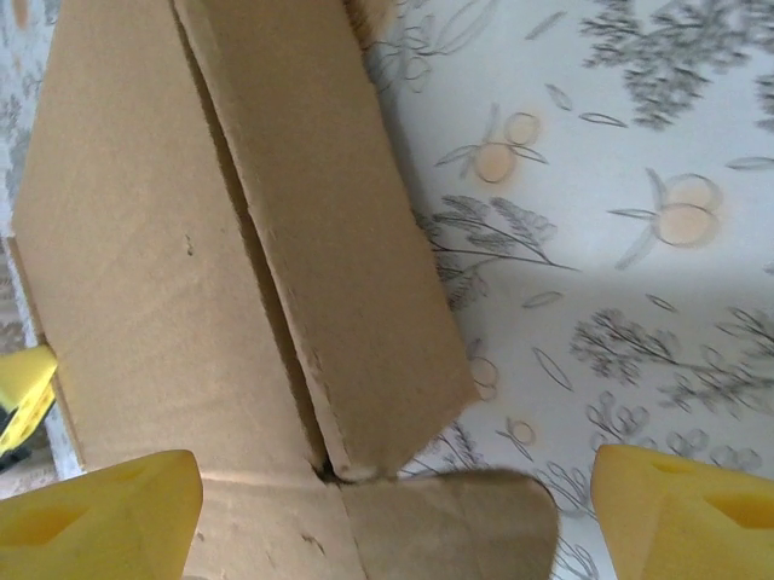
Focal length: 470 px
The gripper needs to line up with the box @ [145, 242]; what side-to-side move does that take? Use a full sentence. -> The lateral shift required before the jaws line up with the box @ [145, 242] is 73 mm to the left.
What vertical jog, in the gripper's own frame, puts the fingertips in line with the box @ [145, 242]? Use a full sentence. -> For the arm to point straight at the box @ [145, 242], its up/down shift in gripper coordinates is 26 mm up.
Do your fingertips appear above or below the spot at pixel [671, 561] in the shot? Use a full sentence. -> The fingertips appear above the spot at pixel [671, 561] in the shot.
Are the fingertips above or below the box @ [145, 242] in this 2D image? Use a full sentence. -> The fingertips appear below the box @ [145, 242] in the 2D image.
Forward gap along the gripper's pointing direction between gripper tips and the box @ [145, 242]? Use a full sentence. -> The gripper's remaining advance to be level with the box @ [145, 242] is 63 mm.
